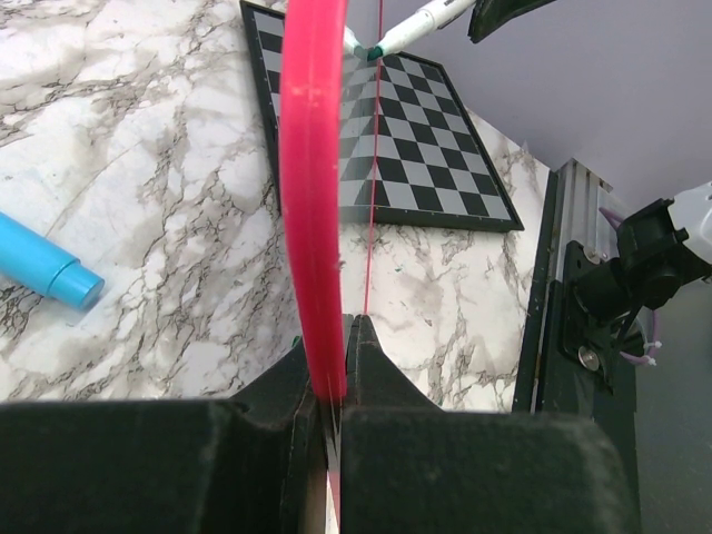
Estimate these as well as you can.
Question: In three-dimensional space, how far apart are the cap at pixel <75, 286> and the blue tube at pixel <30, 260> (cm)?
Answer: 2.9

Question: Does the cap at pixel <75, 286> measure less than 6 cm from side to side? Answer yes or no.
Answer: Yes.

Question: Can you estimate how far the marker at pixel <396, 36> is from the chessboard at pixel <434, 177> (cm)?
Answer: 37.0

